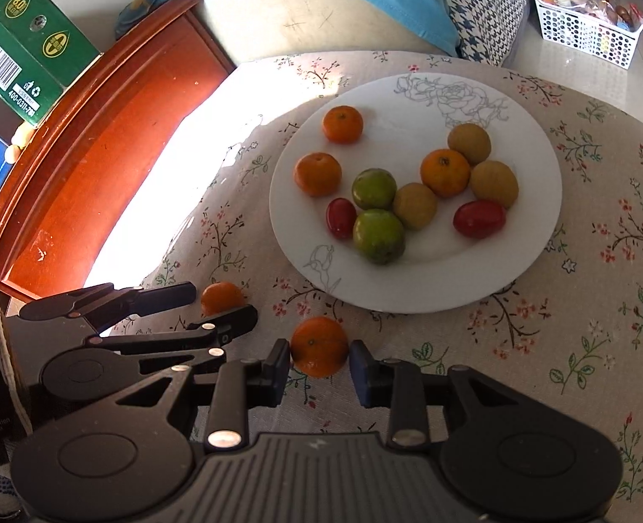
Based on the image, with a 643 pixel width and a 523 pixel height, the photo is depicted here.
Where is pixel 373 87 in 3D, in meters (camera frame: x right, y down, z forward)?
(0.045, -0.150, 0.239)

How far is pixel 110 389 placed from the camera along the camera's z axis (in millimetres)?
96

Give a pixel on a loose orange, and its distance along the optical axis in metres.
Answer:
(221, 297), 0.198 metres

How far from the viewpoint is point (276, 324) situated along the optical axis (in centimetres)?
19.9

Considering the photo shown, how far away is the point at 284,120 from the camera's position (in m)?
0.287

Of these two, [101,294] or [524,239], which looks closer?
[524,239]

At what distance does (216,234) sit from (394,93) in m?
0.192

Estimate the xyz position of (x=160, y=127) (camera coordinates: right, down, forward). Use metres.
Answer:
(-0.218, -0.185, 0.360)

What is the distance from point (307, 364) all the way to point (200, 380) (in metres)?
0.059

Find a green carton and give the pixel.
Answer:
[30, 53]

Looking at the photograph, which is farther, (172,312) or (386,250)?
(172,312)

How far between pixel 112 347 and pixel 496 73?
34.3cm

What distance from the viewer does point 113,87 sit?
27.9 cm

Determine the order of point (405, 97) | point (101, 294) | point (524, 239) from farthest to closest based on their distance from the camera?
point (405, 97) > point (101, 294) > point (524, 239)

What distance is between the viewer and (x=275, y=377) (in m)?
0.099

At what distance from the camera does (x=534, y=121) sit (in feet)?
0.547

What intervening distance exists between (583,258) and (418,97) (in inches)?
6.76

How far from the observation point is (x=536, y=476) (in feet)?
0.121

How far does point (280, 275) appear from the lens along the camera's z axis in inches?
8.42

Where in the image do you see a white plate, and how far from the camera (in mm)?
[527,259], 140 mm
